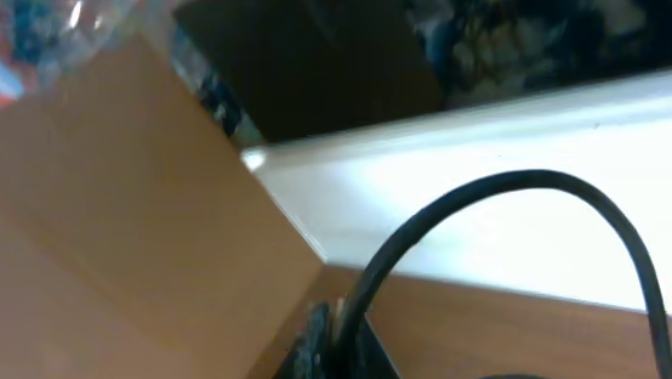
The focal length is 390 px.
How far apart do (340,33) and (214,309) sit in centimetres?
77.9

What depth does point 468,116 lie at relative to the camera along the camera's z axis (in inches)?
23.87

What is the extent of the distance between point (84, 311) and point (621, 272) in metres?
0.937

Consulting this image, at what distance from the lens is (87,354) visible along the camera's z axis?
0.758m

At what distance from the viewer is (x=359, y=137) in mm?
769

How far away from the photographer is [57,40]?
7.041 feet

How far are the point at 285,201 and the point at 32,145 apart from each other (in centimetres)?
55.7

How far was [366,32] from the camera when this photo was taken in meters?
1.114

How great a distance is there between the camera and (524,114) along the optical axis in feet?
1.760

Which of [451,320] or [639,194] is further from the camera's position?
[451,320]

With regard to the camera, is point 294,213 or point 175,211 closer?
point 175,211

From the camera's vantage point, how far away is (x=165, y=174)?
33.82 inches

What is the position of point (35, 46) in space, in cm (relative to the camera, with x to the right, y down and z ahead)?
(-159.7, -75.9, 208.1)

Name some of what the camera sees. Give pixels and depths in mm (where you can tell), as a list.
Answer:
- white ledge [504, 193]
- loose cable [528, 179]
- cardboard box [92, 242]: 763 mm

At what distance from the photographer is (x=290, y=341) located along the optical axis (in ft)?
3.269

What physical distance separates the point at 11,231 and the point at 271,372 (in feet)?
1.990

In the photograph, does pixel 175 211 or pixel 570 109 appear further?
pixel 175 211

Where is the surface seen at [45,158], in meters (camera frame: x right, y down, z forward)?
(-0.526, -0.056, 0.714)
